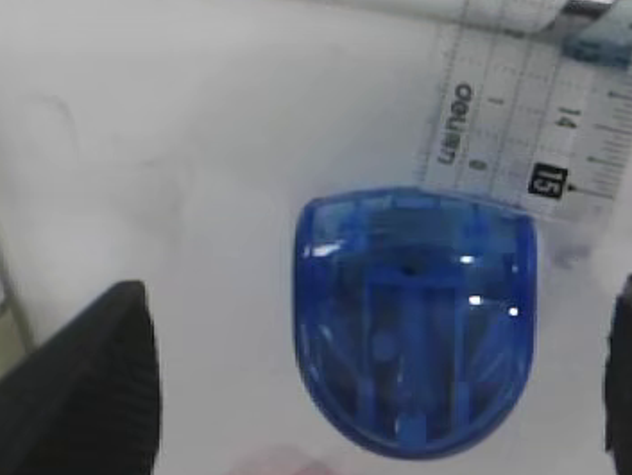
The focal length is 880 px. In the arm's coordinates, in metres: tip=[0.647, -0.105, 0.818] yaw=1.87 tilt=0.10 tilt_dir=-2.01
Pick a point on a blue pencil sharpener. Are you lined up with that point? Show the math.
Blue pencil sharpener: pixel (418, 319)
Spot straight below the gripper: (381, 266)
Offset right in the image ≈ 0.006 m
Offset up in the image ≈ -0.008 m
Image right, in the arm's axes = (cos(yaw), sin(yaw)) = (cos(1.87), sin(1.87)) = (-0.295, 0.956)
Image up, in the arm's axes = (-sin(yaw), cos(yaw)) = (-0.956, -0.295)
Move = offset right × image right + offset up × image up = 0.006 × (-0.295, 0.956) + (-0.008) × (-0.956, -0.295) = (0.006, 0.008) m
Goal = tip + move = (0.647, -0.105) + (0.006, 0.008) = (0.653, -0.097) m
Distance to move = √(0.006² + 0.008²) = 0.010 m
Lined up (within 0.02 m)? 0.010 < 0.02, so yes
